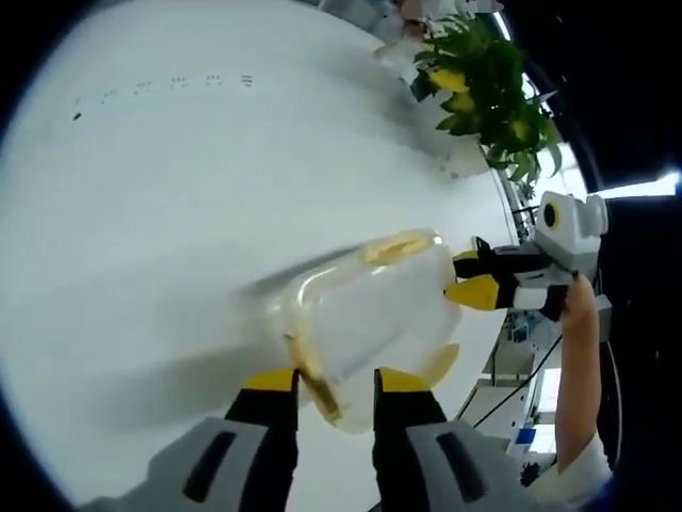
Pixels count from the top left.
### For this photo, is point column 371, row 88 or point column 153, row 173 closer to the camera?
Point column 153, row 173 is nearer the lens.

### What distance is point column 228, row 121 from the camera at?
The depth is 16.7 cm.

### Estimate depth: point column 454, row 184.
46.4 cm from the camera.

### Find the depth of point column 188, row 307.
Its depth is about 12.9 cm.

### How far is it from point column 228, row 121 over to point column 379, row 169?
It's about 20.3 cm.

### Find the distance between point column 181, row 204 and the camera.
It's about 13.6 cm away.

### Find the real distance, not the image one, between point column 188, row 307 and point column 153, row 173.
approx 11.1 cm

### Tell me the distance between the camera and point column 379, row 169.
About 28.5 cm.

